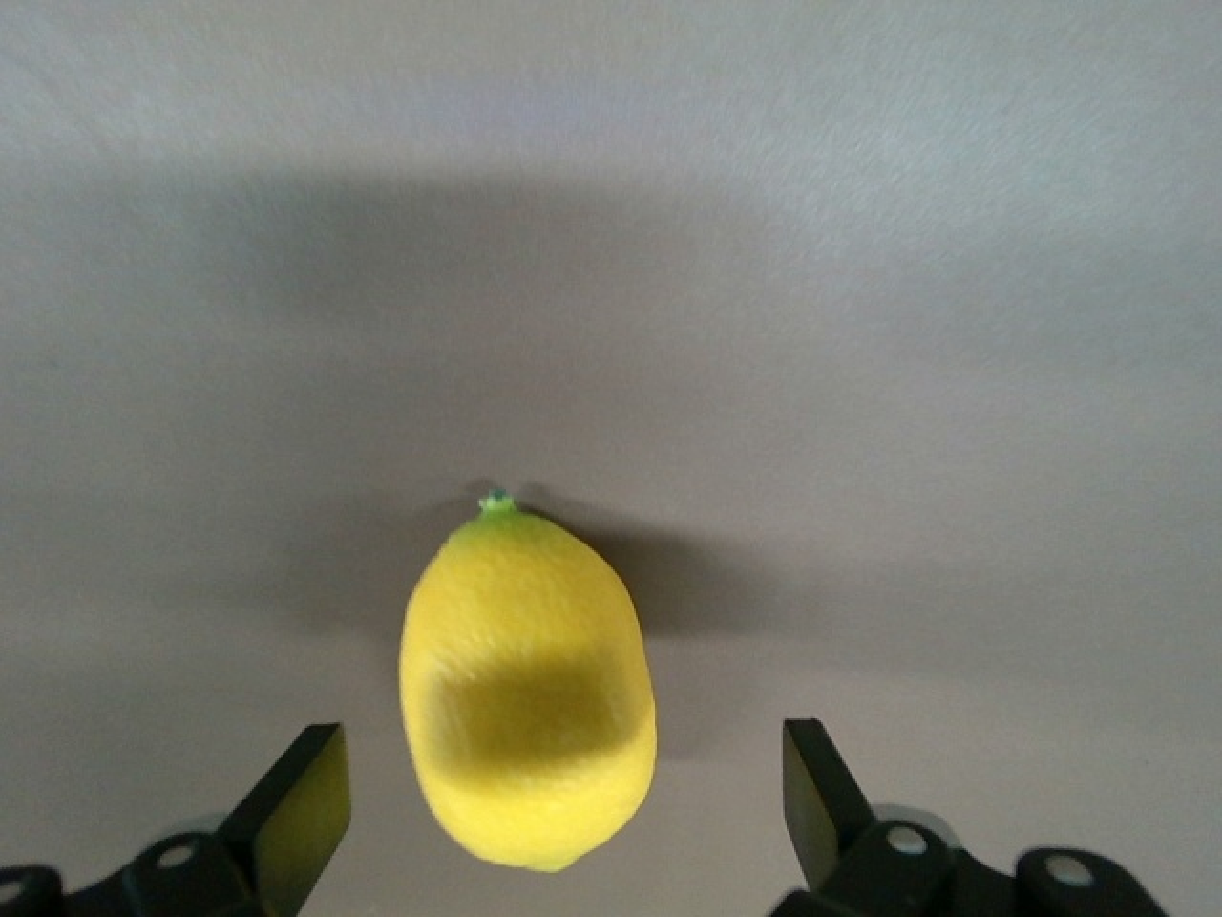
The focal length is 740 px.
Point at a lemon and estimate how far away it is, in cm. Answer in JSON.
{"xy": [524, 673], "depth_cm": 16.9}
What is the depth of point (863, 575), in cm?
20.8
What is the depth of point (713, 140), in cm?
17.1
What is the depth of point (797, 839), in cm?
13.7
